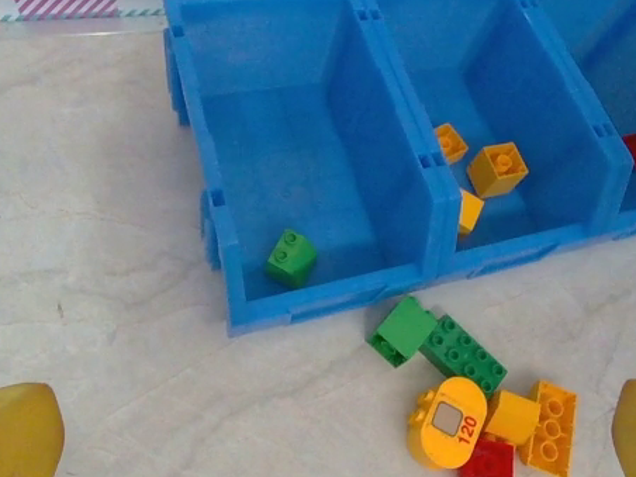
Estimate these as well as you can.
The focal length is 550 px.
If the image were wrongly displayed as its mirror image, which way would one look from the orange lego at pixel (546,448) to find the green brick at pixel (410,324), right or left? Return JSON.
Answer: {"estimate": "right"}
After rotating the image 180 degrees, is the orange lego at pixel (546,448) on the left or right of the green brick at pixel (410,324)? Return JSON.
Answer: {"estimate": "left"}
